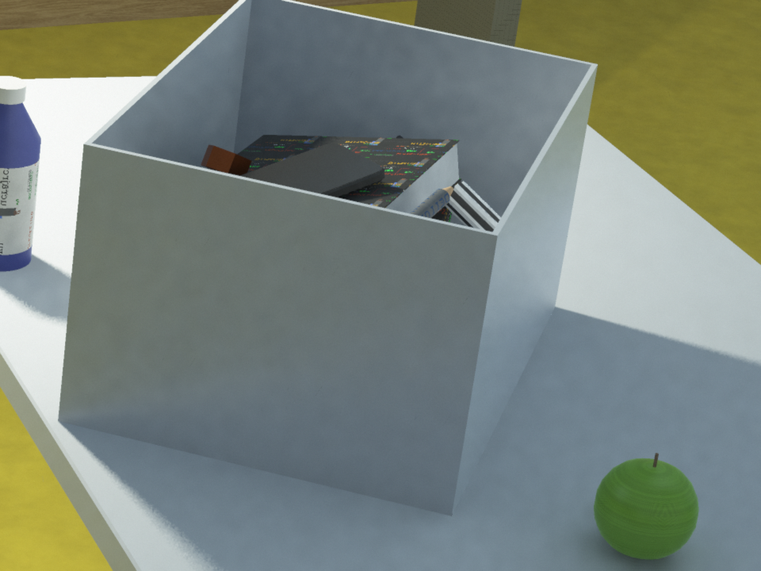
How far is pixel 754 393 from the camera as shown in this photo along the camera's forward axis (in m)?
2.13

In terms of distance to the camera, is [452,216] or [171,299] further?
[452,216]

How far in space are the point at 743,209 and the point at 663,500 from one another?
297.1 centimetres

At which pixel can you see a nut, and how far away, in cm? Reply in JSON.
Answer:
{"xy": [225, 161], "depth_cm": 198.7}

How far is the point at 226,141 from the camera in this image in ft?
7.27

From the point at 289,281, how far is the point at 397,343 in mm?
87

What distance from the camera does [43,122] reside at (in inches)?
96.98

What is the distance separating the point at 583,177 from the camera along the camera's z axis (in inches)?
99.20

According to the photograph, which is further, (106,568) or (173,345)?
(106,568)

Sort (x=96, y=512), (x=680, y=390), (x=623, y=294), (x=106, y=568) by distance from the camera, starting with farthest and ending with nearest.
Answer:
1. (x=106, y=568)
2. (x=623, y=294)
3. (x=680, y=390)
4. (x=96, y=512)

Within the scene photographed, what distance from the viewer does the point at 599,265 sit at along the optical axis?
7.638ft

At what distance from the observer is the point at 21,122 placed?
2113 millimetres

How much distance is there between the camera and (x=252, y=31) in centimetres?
220.4

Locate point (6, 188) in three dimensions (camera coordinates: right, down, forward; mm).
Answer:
(-302, -79, 2119)

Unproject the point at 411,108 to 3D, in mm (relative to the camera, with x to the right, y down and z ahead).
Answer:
(26, -148, 2194)

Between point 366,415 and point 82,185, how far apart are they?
0.26m

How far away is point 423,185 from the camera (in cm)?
201.1

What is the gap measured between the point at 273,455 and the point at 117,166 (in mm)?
239
